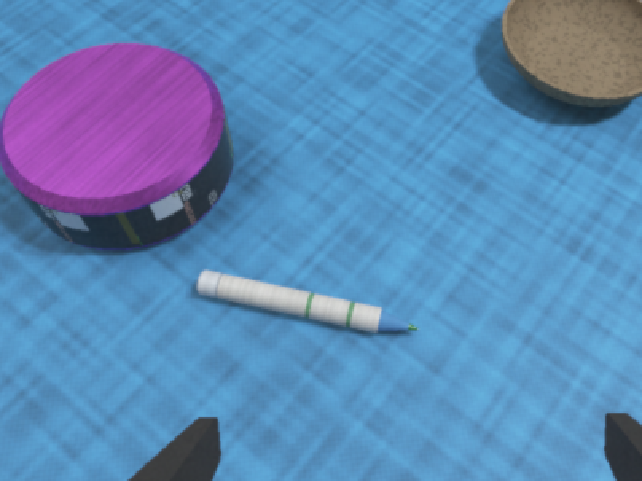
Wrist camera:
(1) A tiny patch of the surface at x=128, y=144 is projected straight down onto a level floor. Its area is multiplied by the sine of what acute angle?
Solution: Around 90 deg.
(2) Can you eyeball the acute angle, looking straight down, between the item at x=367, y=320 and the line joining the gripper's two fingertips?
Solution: Around 12 deg.
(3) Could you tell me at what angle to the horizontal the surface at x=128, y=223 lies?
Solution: Around 90 deg.
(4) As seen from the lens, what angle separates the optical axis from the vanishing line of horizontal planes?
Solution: Around 61 deg.
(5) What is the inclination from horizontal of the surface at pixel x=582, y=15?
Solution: Around 36 deg.
